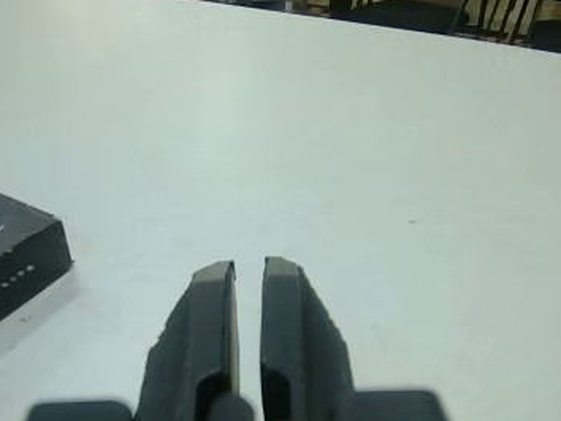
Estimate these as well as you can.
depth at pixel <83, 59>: 0.514 m
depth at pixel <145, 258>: 0.223 m
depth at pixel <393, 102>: 0.463 m
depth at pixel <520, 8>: 2.878 m
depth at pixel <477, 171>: 0.342 m
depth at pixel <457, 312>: 0.208 m
